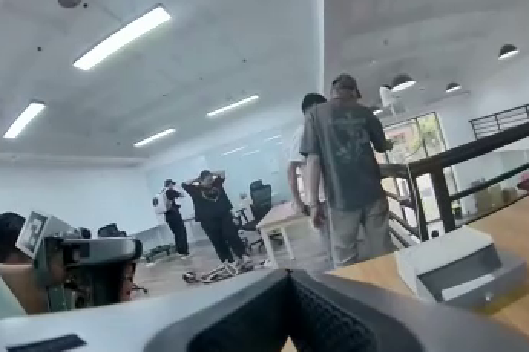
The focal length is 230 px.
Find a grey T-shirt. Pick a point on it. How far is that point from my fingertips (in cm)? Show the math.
Where the fingertips would meet: at (280, 268), depth ≈ 10.7 cm
Grey T-shirt: at (341, 129), depth ≈ 134.3 cm
Ahead = object depth − fingertip depth = 134.3 − 10.7 = 123.6 cm
Right of the fingertips ≈ 28.5 cm
Down from the fingertips ≈ -23.8 cm
Straight-line distance = √(ahead² + right² + down²) = √(123.6² + 28.5² + (-23.8)²) = 129.1 cm
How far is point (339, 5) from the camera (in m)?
1.408
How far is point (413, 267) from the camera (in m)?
0.523
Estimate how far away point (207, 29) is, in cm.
328.2
